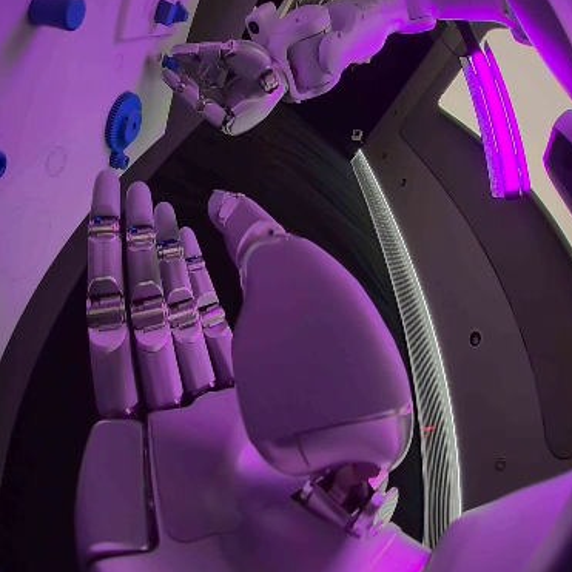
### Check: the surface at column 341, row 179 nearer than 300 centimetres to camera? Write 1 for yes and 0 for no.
1

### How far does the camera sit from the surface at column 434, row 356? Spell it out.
one hundred thirty-seven centimetres

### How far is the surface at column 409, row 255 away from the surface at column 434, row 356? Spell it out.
seventy-nine centimetres

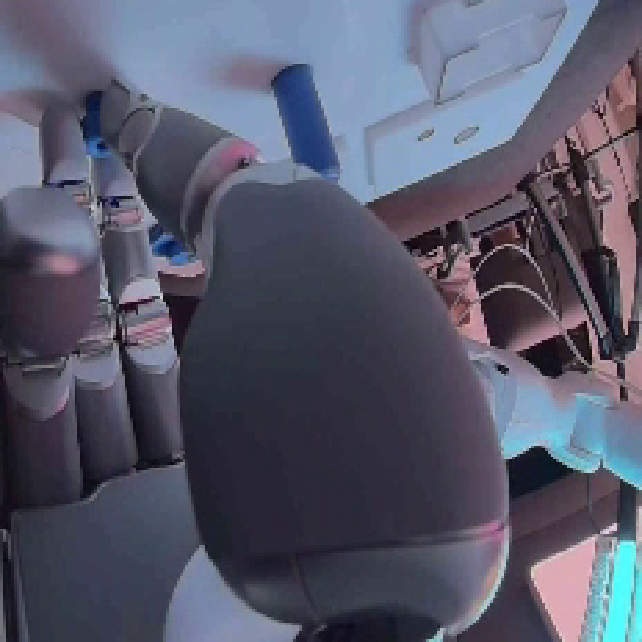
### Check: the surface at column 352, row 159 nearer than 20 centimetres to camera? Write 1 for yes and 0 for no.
0

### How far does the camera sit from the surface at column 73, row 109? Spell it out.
ten centimetres

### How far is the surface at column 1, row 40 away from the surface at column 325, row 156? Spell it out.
eleven centimetres

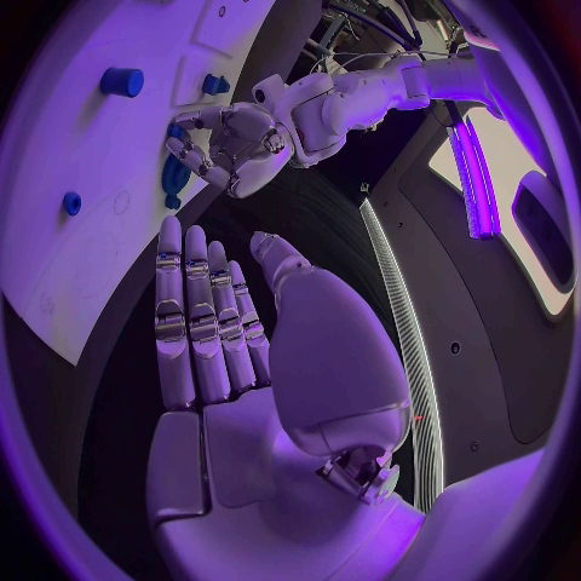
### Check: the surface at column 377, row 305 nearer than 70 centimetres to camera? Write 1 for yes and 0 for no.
0

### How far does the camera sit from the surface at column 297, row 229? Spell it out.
one hundred thirty-one centimetres

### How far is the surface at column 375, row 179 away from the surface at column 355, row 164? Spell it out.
forty-nine centimetres

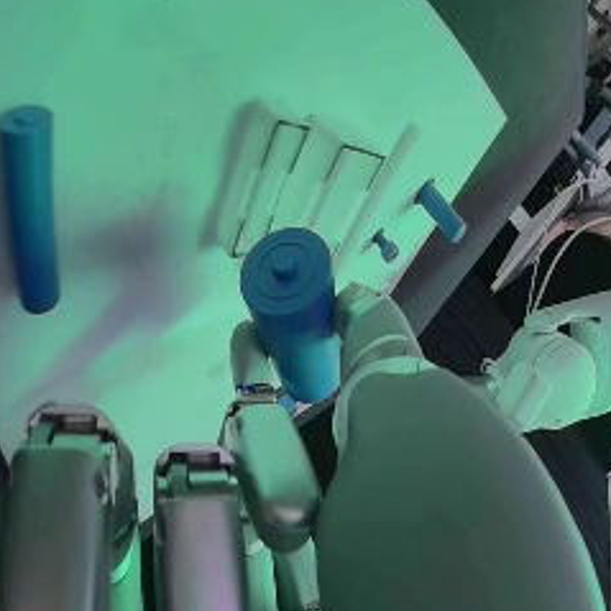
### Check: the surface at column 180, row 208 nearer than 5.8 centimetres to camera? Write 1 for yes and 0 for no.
0

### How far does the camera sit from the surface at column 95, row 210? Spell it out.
eleven centimetres

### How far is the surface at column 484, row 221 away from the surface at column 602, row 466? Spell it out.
three hundred five centimetres

